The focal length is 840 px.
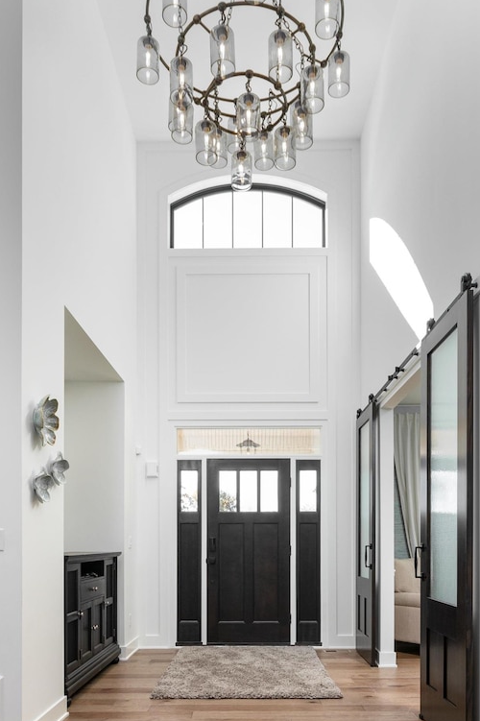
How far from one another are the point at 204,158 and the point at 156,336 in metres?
4.00

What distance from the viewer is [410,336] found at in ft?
21.6

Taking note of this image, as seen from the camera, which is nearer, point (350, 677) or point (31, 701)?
point (31, 701)

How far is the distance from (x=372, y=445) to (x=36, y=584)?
3.86 meters

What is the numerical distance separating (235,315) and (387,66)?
313 centimetres

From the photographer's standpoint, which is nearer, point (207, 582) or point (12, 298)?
point (12, 298)

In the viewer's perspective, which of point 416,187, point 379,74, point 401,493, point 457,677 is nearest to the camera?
point 457,677

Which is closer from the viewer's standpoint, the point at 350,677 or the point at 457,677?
the point at 457,677

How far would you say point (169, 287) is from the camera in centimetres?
955

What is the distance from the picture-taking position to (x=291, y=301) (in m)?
9.51

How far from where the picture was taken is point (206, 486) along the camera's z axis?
925cm

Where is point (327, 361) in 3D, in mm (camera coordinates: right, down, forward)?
(987, 12, 9419)

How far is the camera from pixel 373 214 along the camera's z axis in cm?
853

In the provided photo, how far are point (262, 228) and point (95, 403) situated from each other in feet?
9.76

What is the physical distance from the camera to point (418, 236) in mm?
6299

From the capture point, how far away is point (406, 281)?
676 cm

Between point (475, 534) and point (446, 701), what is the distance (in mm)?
1017

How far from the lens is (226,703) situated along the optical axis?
6.07 metres

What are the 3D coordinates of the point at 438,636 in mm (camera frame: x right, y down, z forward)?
(1193, 1658, 4988)

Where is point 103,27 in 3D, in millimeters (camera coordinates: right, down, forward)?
(-1215, -2957, 7556)

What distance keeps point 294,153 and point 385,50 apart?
2.61m

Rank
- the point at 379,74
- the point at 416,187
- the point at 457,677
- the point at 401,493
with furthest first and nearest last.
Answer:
the point at 401,493 → the point at 379,74 → the point at 416,187 → the point at 457,677

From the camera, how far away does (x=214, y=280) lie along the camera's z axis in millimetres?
9559
